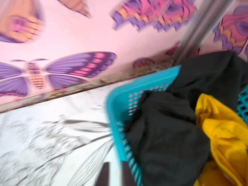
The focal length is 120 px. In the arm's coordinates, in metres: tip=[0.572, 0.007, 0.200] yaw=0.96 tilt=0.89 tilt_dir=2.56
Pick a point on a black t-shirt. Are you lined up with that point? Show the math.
Black t-shirt: pixel (168, 135)
Going straight down, the gripper lands at: (118, 163)
Error right in the picture ≈ 0.081 m
Error up in the picture ≈ 0.041 m
Picture right, in the arm's axes = (cos(yaw), sin(yaw)) = (cos(0.96), sin(0.96)) = (0.574, 0.819)
Picture up, in the arm's axes = (-sin(yaw), cos(yaw)) = (-0.819, 0.574)
Move = error right * picture right + error up * picture up = 0.081 * (0.574, 0.819) + 0.041 * (-0.819, 0.574) = (0.013, 0.090) m
New position = tip + move = (0.572, 0.007) + (0.013, 0.090) = (0.585, 0.097) m
Length of the move = sqrt(0.013^2 + 0.090^2) = 0.091 m
Lined up (within 0.02 m)? 0.091 >= 0.02, so no
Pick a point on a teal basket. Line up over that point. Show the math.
Teal basket: pixel (119, 101)
Going straight down, the gripper lands at: (118, 163)
Error right in the picture ≈ 0.003 m
Error up in the picture ≈ 0.097 m
Picture right, in the arm's axes = (cos(yaw), sin(yaw)) = (cos(0.96), sin(0.96)) = (0.574, 0.819)
Picture up, in the arm's axes = (-sin(yaw), cos(yaw)) = (-0.819, 0.574)
Move = error right * picture right + error up * picture up = 0.003 * (0.574, 0.819) + 0.097 * (-0.819, 0.574) = (-0.078, 0.058) m
New position = tip + move = (0.572, 0.007) + (-0.078, 0.058) = (0.494, 0.065) m
Length of the move = sqrt((-0.078)^2 + 0.058^2) = 0.097 m
Already lined up (within 0.02 m)? 0.097 >= 0.02, so no
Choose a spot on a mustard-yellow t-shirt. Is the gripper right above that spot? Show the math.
Mustard-yellow t-shirt: pixel (230, 144)
Going straight down, the gripper lands at: (118, 163)
Error right in the picture ≈ 0.182 m
Error up in the picture ≈ 0.028 m
Picture right, in the arm's axes = (cos(yaw), sin(yaw)) = (cos(0.96), sin(0.96)) = (0.574, 0.819)
Picture up, in the arm's axes = (-sin(yaw), cos(yaw)) = (-0.819, 0.574)
Move = error right * picture right + error up * picture up = 0.182 * (0.574, 0.819) + 0.028 * (-0.819, 0.574) = (0.082, 0.165) m
New position = tip + move = (0.572, 0.007) + (0.082, 0.165) = (0.654, 0.172) m
Length of the move = sqrt(0.082^2 + 0.165^2) = 0.184 m
Lined up (within 0.02 m)? 0.184 >= 0.02, so no
